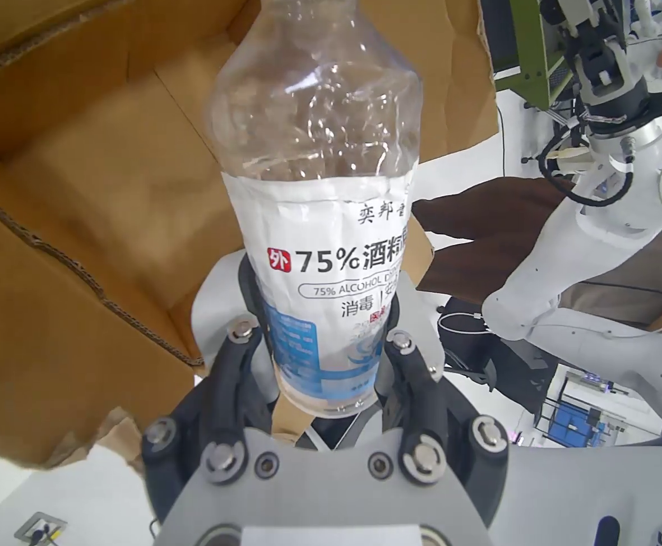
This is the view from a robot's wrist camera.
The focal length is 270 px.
Which of these is closer to the viewer: pixel 492,244 or pixel 165,314?
pixel 165,314
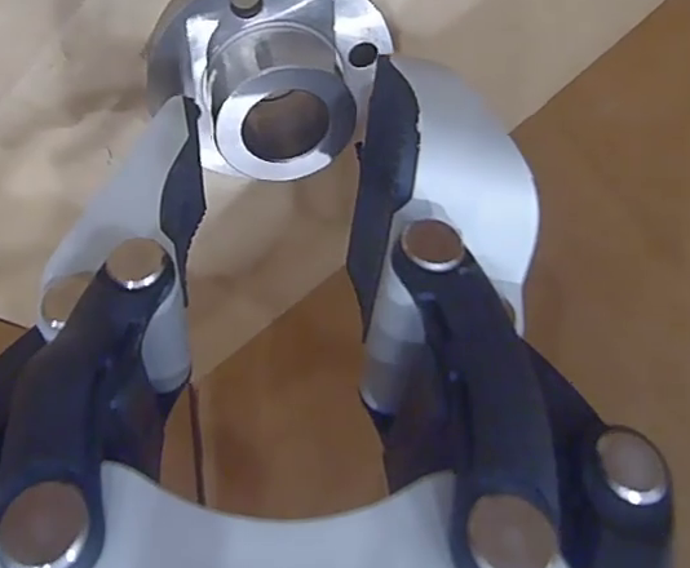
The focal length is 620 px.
Which of these is closer to the viewer: pixel 248,244 or pixel 397,408?
pixel 397,408
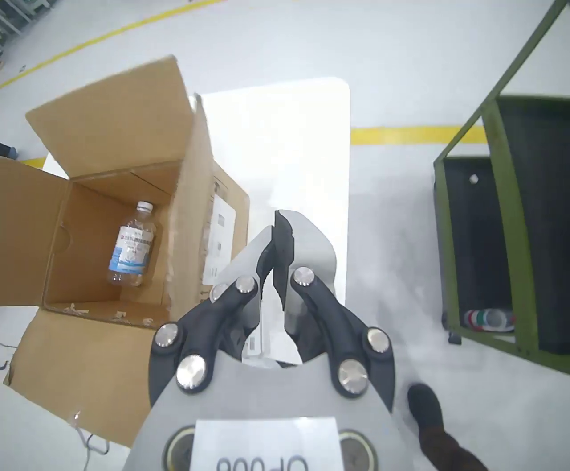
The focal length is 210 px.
Which of these is closer to the viewer: pixel 254,314 or pixel 377,39?
pixel 254,314
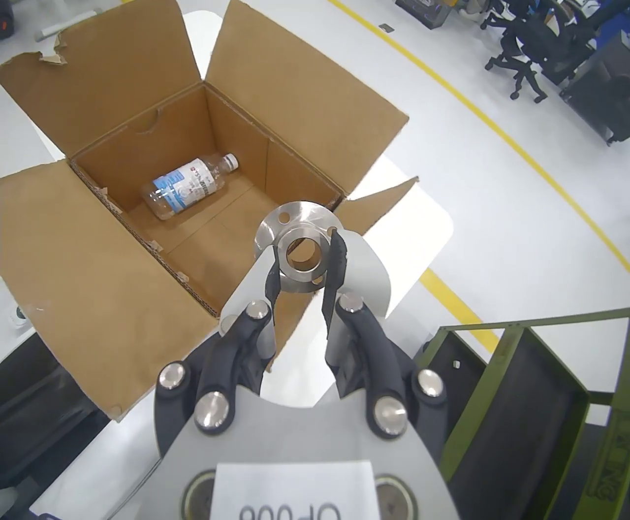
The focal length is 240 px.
Which of these is closer to the viewer: pixel 305,211 or pixel 110,187?
pixel 305,211
